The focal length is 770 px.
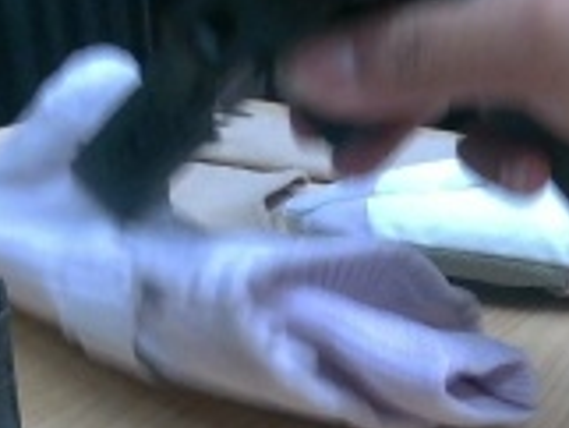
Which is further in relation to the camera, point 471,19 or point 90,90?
point 90,90

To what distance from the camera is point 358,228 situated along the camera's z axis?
0.29 meters

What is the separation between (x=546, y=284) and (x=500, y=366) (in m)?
0.10

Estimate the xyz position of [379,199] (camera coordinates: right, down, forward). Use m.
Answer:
(0.037, -0.005, 0.300)

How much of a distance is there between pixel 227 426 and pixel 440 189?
13.3 cm

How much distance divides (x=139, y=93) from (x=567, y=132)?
0.10 metres

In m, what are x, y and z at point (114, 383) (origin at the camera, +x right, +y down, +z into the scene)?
(-0.055, 0.055, 0.245)

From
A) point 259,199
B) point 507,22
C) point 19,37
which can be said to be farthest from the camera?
point 19,37

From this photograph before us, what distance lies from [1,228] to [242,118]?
28.0 centimetres

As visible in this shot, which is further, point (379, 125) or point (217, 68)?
point (379, 125)

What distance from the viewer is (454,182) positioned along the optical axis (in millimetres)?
306

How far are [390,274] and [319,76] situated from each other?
56 millimetres

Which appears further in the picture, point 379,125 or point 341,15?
point 379,125

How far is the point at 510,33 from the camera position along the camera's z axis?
0.16 m

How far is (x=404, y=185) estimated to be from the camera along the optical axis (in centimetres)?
30.9

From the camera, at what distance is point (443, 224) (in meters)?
0.29

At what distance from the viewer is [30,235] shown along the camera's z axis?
9.12 inches

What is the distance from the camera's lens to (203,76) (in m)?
0.18

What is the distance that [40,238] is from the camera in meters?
0.23

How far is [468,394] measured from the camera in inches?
7.75

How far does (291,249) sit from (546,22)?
0.265 ft

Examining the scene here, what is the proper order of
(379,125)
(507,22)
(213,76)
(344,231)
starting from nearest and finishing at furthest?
(507,22), (213,76), (379,125), (344,231)

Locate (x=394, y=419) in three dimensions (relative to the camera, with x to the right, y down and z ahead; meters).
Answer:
(0.028, 0.053, 0.194)
